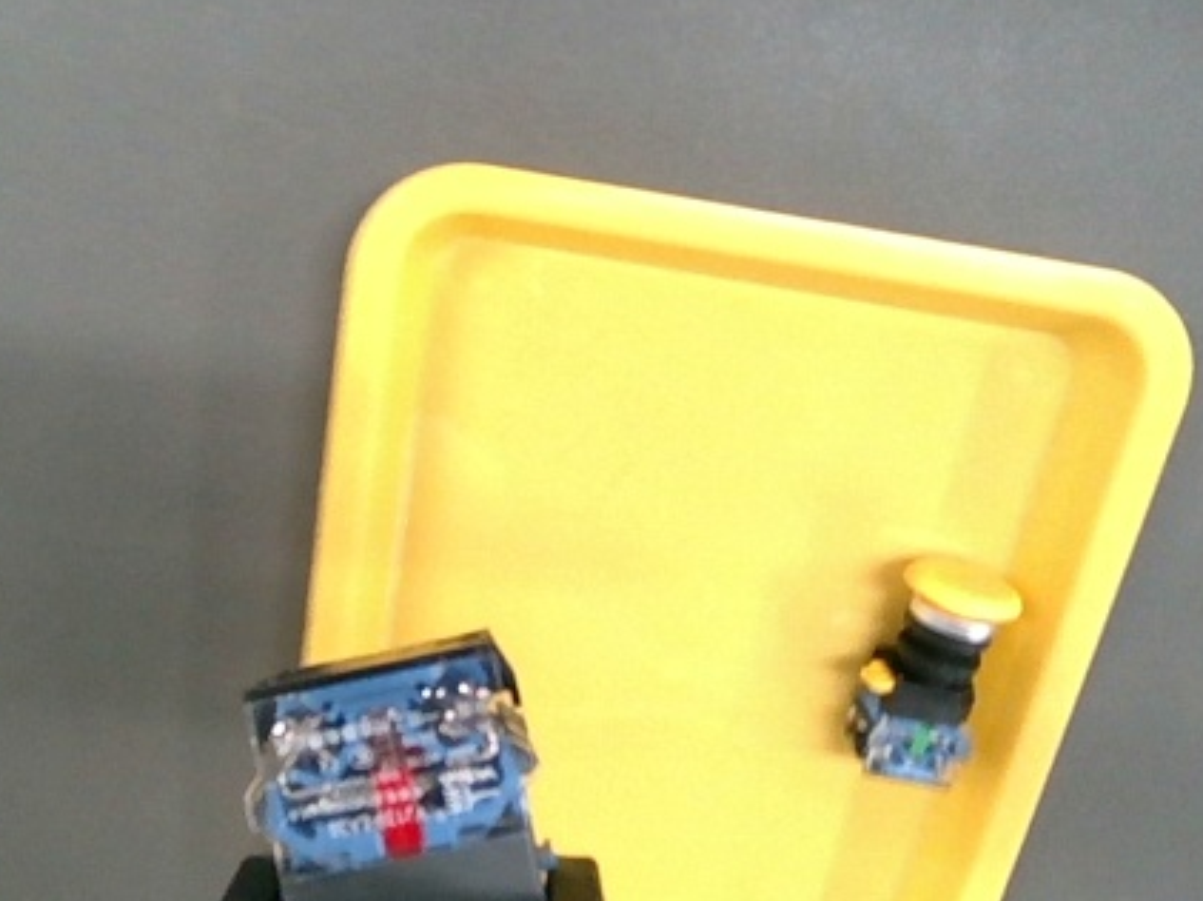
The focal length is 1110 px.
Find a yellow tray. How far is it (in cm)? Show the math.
Position in the image: (651, 440)
Edge pixels: (317, 549), (1082, 679)
Span in the image = sqrt((1082 - 317)^2 + (679 - 549)^2) = 776 px
Real span ≈ 26.5 cm
Distance from the camera = focal length * real span / span in the image = 1110 * 26.5 / 776 = 37.9 cm
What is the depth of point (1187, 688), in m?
0.406
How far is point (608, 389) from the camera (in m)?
0.382
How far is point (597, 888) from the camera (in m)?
0.148
